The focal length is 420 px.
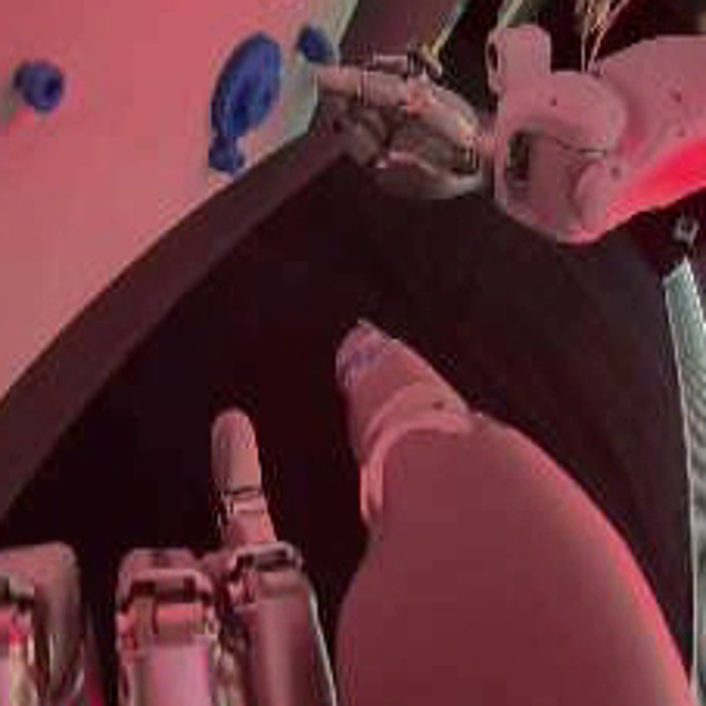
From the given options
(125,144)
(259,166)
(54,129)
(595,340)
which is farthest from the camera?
(595,340)

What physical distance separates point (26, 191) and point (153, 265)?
0.540ft

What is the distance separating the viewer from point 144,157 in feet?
0.72

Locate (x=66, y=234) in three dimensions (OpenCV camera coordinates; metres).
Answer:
(-0.143, -0.057, 0.189)

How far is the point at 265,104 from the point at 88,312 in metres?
0.16

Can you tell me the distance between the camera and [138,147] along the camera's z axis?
0.690 feet

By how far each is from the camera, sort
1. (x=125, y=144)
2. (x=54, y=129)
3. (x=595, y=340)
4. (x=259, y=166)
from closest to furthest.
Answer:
1. (x=54, y=129)
2. (x=125, y=144)
3. (x=259, y=166)
4. (x=595, y=340)

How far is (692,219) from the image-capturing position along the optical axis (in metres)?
2.23

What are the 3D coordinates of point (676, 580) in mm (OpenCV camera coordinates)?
(1042, 497, 1009)

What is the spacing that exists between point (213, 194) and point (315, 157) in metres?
0.23

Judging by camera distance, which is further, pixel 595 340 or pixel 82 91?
pixel 595 340

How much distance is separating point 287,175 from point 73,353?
305 mm

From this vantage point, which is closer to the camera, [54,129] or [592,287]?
[54,129]

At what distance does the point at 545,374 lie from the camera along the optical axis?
44.23 inches

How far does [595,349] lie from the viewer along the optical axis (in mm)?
1338

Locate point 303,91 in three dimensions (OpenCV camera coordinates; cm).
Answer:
(-4.3, -19.3, 36.9)

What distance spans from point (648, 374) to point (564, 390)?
2.251 feet

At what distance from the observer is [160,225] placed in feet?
0.91

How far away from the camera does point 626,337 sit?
1527 millimetres

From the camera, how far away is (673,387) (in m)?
1.58

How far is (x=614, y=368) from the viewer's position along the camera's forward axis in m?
1.35

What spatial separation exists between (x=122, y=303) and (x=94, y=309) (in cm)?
3.7

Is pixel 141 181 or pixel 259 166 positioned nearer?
pixel 141 181
